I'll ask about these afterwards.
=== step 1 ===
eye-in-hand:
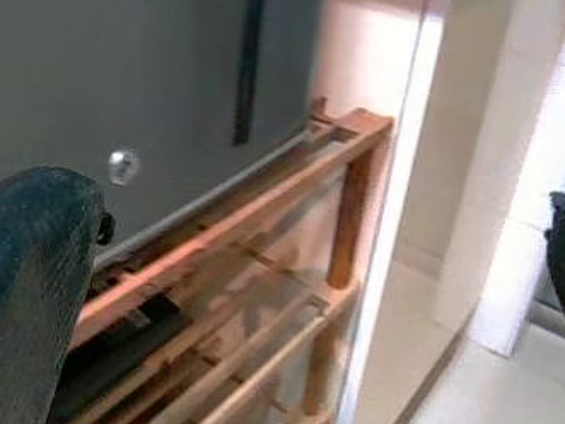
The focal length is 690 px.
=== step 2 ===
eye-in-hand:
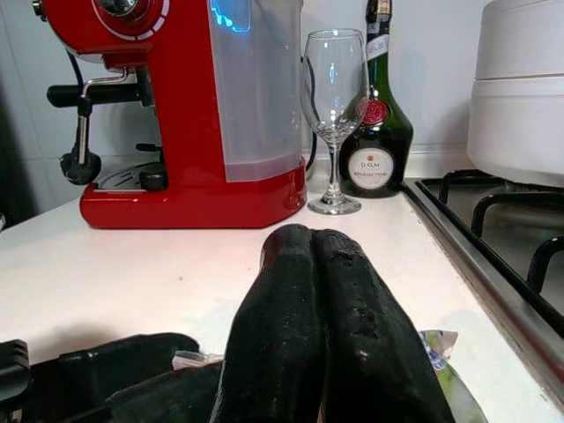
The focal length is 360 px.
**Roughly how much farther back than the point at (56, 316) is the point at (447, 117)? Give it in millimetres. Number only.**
262

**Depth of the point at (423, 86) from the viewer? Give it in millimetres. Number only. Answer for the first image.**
576

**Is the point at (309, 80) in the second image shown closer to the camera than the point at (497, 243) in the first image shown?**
Yep.

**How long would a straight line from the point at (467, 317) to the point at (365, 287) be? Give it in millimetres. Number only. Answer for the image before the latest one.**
474

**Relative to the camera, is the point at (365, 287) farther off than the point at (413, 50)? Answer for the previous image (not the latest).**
Yep.

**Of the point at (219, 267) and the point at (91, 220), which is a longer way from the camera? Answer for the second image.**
point at (91, 220)

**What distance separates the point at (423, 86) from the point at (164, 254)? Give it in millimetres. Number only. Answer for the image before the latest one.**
288

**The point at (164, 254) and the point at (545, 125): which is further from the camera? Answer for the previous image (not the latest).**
point at (545, 125)

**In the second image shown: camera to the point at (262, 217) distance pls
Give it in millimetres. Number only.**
371

